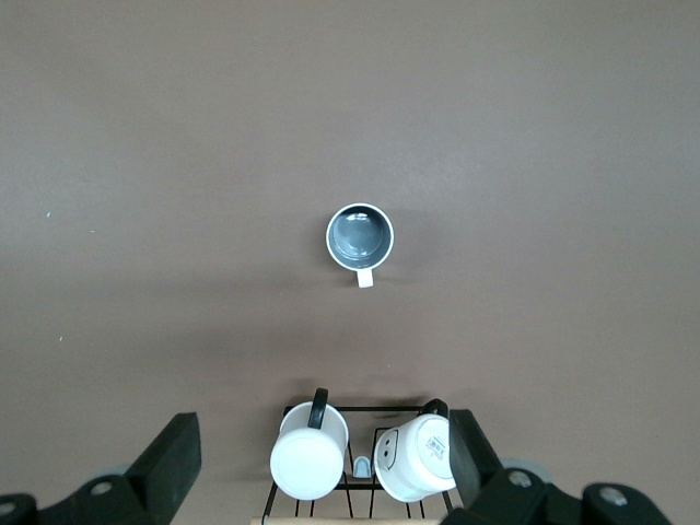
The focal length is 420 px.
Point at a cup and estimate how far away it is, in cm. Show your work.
Position in the image: (307, 459)
Endpoints: (296, 497), (326, 402)
Span in the image = √((326 - 296)² + (497 - 402)²) = 100 px
Physical span ≈ 11.4 cm
Depth = focal length · physical span / span in the image = 420 · 11.4 / 100 = 47.9 cm
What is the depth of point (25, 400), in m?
0.643
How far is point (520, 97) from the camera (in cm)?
58.1
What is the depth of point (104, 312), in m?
0.625
